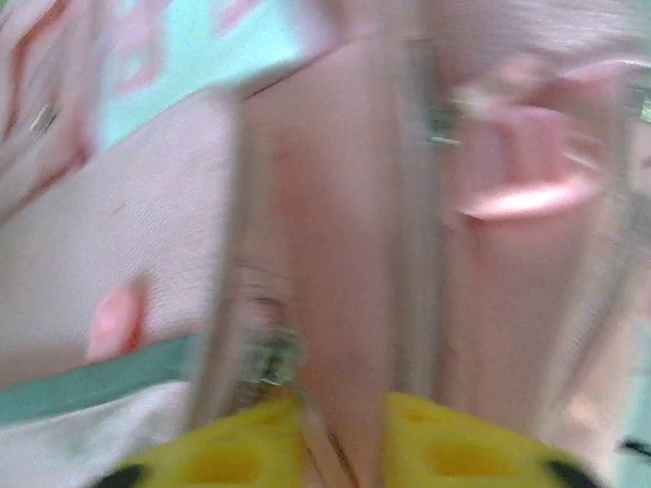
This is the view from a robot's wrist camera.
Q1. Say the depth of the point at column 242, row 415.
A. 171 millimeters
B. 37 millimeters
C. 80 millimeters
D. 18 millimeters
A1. C

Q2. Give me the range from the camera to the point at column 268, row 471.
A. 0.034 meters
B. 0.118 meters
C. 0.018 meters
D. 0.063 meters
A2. D

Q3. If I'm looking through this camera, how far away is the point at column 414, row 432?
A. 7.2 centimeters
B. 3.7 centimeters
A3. A

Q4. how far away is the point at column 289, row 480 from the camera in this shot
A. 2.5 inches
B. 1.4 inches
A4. A

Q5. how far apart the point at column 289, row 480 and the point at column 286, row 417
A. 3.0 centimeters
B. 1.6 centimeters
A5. B

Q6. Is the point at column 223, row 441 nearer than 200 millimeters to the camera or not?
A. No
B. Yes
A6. B

